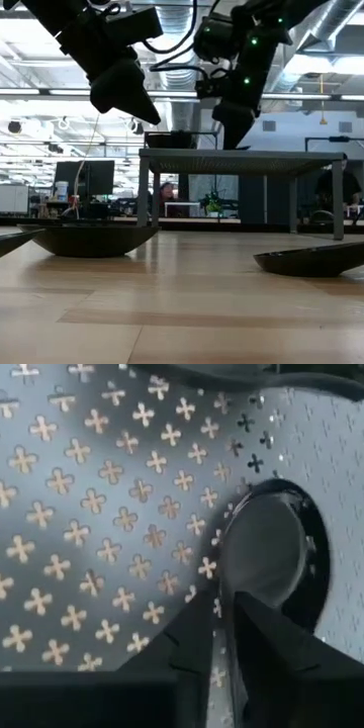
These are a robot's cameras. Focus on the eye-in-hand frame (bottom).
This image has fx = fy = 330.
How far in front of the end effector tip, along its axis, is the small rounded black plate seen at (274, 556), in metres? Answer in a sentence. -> The gripper's remaining advance to be level with the small rounded black plate seen at (274, 556) is 0.03 metres.
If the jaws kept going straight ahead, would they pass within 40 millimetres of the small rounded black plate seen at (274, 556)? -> Yes.
